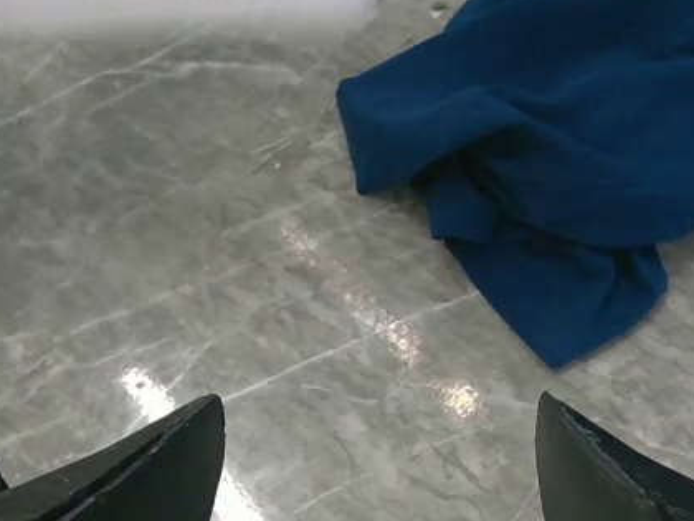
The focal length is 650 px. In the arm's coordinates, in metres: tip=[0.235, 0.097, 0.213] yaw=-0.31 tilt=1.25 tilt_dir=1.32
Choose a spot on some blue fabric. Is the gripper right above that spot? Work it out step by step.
Blue fabric: pixel (645, 100)
Spot straight below the gripper: (456, 511)
Gap right in the image ≈ 0.105 m
Gap up in the image ≈ 0.189 m
Image right, in the arm's axes = (cos(yaw), sin(yaw)) = (cos(-0.31), sin(-0.31)) = (0.952, -0.305)
Image up, in the arm's axes = (-sin(yaw), cos(yaw)) = (0.305, 0.952)
Move = gap right × image right + gap up × image up = 0.105 × (0.952, -0.305) + 0.189 × (0.305, 0.952) = (0.158, 0.148) m
Target = tip + move = (0.235, 0.097) + (0.158, 0.148) = (0.393, 0.245) m
Distance to move = √(0.158² + 0.148²) = 0.216 m
Lined up (within 0.02 m)? 0.216 ≥ 0.02, so no
